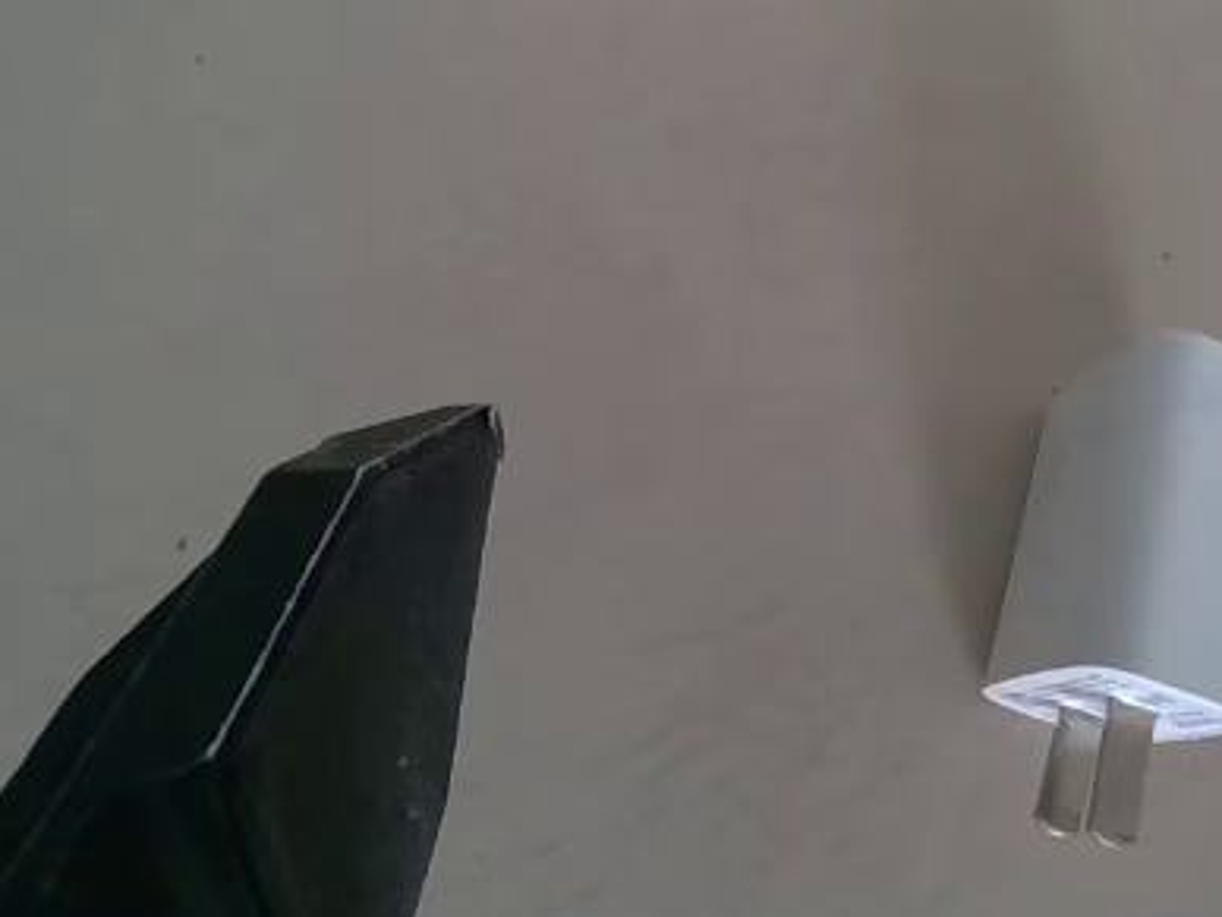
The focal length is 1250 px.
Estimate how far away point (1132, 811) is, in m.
0.174
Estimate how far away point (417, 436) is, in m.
0.088
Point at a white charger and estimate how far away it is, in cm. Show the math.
Pixel: (1157, 549)
Edge pixels: (1101, 839), (1173, 333)
Span in pixels = sqrt((1173 - 1101)^2 + (839 - 333)^2) = 511 px
Actual span: about 7.4 cm
Distance from the camera = focal length * actual span / span in pixels = 1250 * 7.4 / 511 = 18.1 cm
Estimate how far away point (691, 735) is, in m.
0.167
